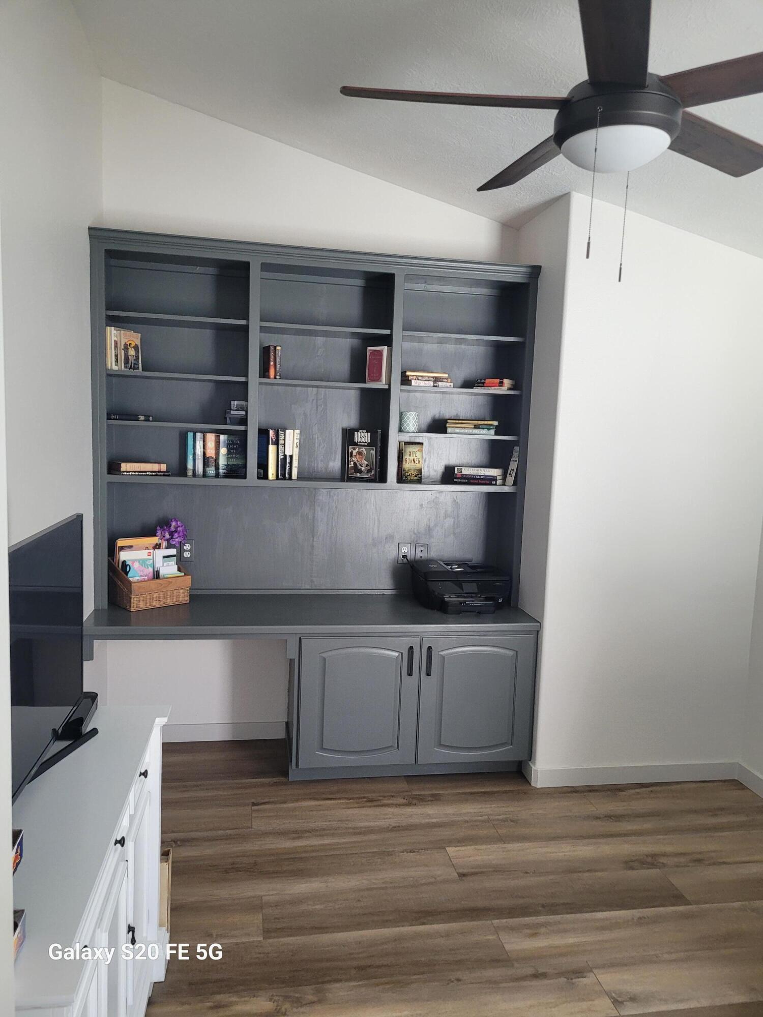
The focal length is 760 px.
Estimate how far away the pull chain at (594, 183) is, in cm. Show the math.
Endpoints: (599, 107), (587, 259)
Real size: about 34.3 cm
Size in the image = sqrt((599 - 587)^2 + (259 - 107)^2) = 152 px
Distance = focal length * real size / size in the image = 760 * 34.3 / 152 = 171.5 cm
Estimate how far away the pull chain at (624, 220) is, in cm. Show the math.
Endpoints: (628, 172), (619, 283)
Real size: about 28.7 cm
Size in the image = sqrt((628 - 619)^2 + (283 - 172)^2) = 111 px
Distance = focal length * real size / size in the image = 760 * 28.7 / 111 = 196.5 cm
